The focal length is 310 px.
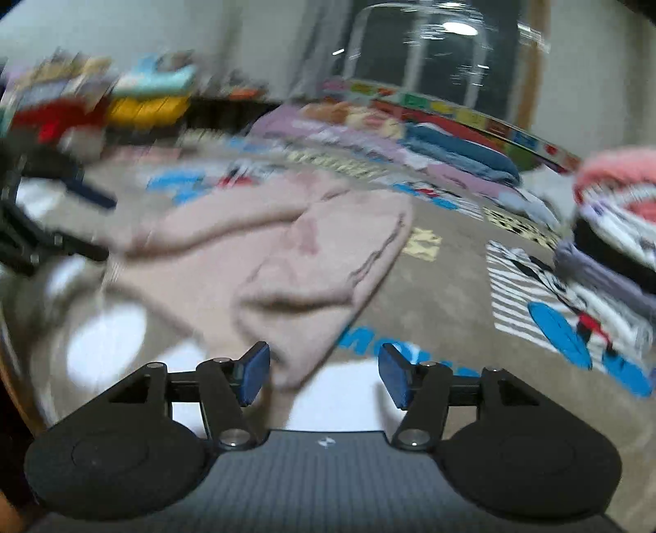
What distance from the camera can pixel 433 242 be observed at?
1.439ft

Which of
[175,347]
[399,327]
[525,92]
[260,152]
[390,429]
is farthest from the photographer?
[525,92]

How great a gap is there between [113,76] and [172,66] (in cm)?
153.7

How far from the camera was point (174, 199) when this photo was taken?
38.1 centimetres

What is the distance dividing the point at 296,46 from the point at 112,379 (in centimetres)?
213.0

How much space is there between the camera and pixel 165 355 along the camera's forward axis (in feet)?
0.553

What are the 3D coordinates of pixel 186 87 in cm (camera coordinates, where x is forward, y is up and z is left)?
(53.7, 42.2, 30.9)

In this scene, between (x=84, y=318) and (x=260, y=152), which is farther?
(x=260, y=152)

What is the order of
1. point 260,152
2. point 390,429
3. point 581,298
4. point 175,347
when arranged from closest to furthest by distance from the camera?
1. point 390,429
2. point 175,347
3. point 581,298
4. point 260,152

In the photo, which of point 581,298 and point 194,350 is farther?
point 581,298

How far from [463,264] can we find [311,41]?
1.935 metres

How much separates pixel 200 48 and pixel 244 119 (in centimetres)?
72.9

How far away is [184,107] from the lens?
61.0 centimetres

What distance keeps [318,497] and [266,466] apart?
1.2 centimetres

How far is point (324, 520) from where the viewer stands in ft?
0.125

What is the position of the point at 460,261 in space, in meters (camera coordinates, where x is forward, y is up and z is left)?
(0.395, 0.021, -0.188)

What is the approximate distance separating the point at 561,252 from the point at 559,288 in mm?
66

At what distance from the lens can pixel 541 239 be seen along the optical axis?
69.0 centimetres

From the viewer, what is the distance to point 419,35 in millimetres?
1402

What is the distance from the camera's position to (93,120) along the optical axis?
0.460 metres

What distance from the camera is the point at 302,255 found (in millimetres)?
253

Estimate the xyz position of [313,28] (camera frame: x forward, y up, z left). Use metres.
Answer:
(1.490, 1.600, 0.074)

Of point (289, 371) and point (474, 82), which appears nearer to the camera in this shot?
point (289, 371)
